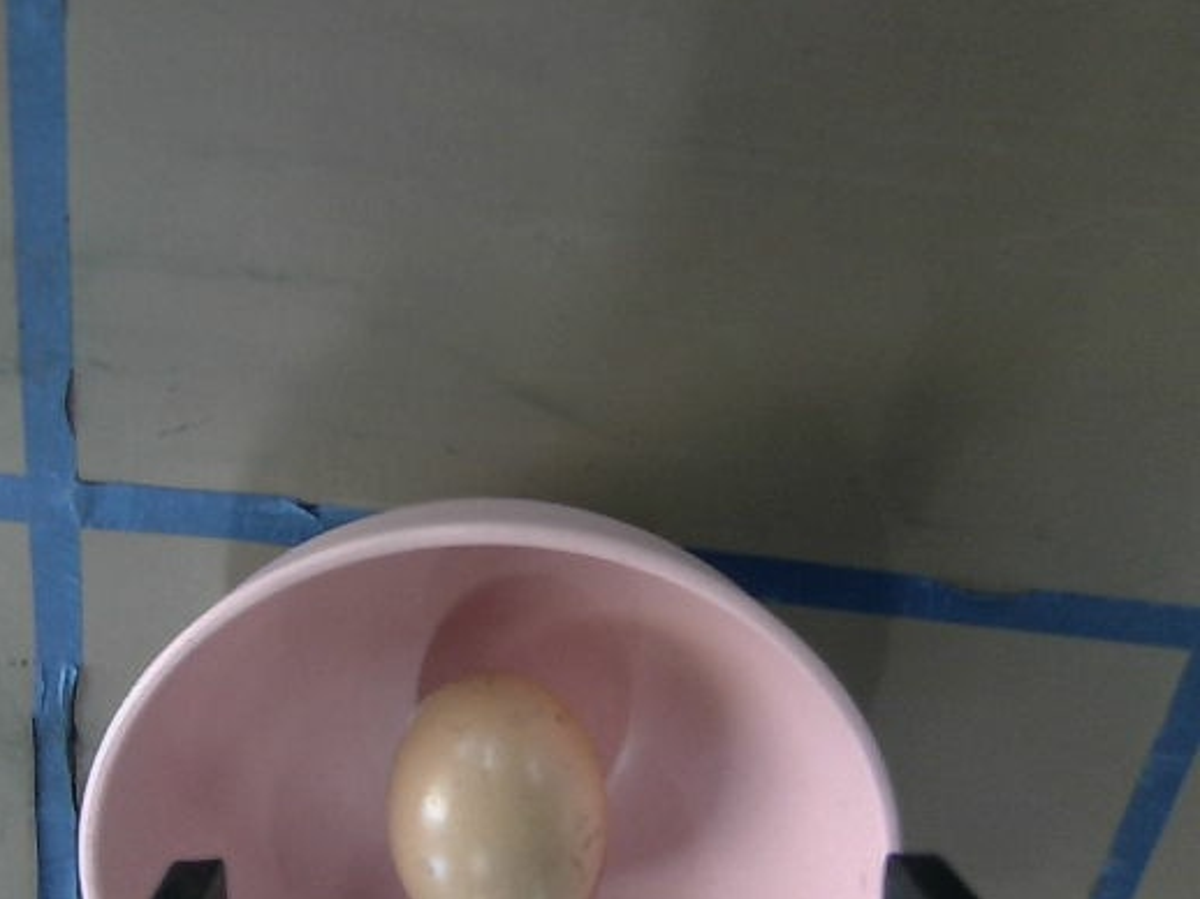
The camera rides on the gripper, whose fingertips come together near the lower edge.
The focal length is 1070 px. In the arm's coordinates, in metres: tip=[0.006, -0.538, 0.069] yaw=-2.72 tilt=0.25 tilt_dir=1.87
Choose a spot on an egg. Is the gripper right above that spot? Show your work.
Egg: at (496, 798)
Spot straight below the gripper: (539, 744)
Gap right in the image ~ -0.008 m
Gap up in the image ~ -0.007 m
Image right, in the arm's axes = (cos(yaw), sin(yaw)) = (cos(-2.72), sin(-2.72)) = (-0.912, -0.409)
Image up, in the arm's axes = (-sin(yaw), cos(yaw)) = (0.409, -0.912)
Move = gap right * image right + gap up * image up = -0.008 * (-0.912, -0.409) + (-0.007) * (0.409, -0.912) = (0.004, 0.010) m
Target = tip + move = (0.006, -0.538) + (0.004, 0.010) = (0.010, -0.528) m
Distance to move = sqrt(0.004**2 + 0.010**2) = 0.011 m
Lined up (within 0.02 m)? 0.011 < 0.02, so yes
